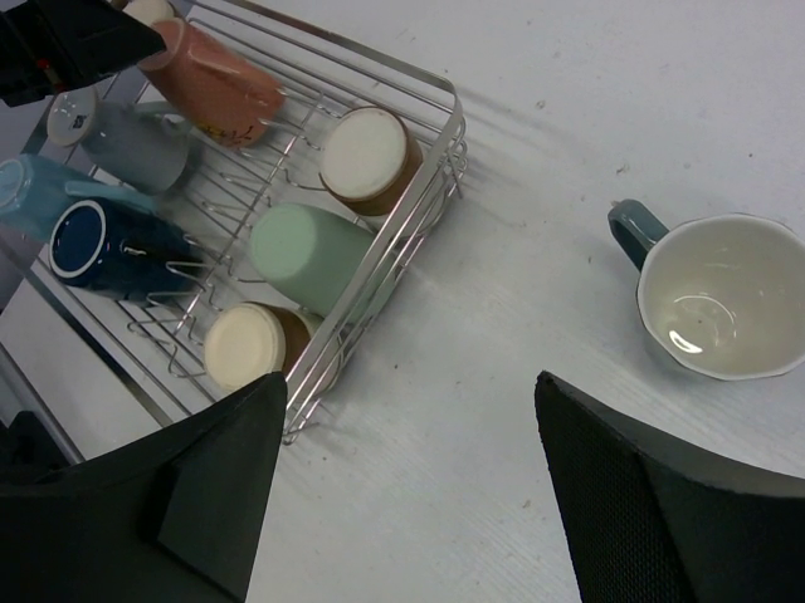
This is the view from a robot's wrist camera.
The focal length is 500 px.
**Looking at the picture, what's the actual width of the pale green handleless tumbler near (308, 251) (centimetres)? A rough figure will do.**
The width across the pale green handleless tumbler near (308, 251) works out to 7 cm.

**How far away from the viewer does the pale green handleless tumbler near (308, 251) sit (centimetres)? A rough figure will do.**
Seen from the camera, the pale green handleless tumbler near (308, 251) lies at a depth of 30 cm.

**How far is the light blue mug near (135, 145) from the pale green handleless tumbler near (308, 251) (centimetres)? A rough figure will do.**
Going straight from the light blue mug near (135, 145) to the pale green handleless tumbler near (308, 251) covers 29 cm.

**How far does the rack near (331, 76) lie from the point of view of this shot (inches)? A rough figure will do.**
The camera is separated from the rack near (331, 76) by 19 in.

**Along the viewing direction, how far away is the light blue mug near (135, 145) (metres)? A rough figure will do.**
The range from the camera to the light blue mug near (135, 145) is 0.47 m.

